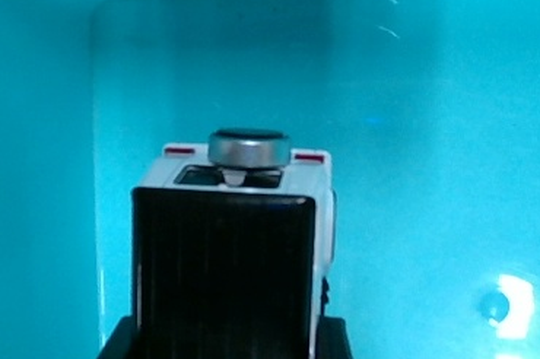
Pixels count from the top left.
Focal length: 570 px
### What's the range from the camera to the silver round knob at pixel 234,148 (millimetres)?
141 millimeters

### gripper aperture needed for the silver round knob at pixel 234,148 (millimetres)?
10 millimeters

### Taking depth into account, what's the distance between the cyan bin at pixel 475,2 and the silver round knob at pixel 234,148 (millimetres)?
101 millimeters

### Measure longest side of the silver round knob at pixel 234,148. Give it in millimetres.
21 millimeters

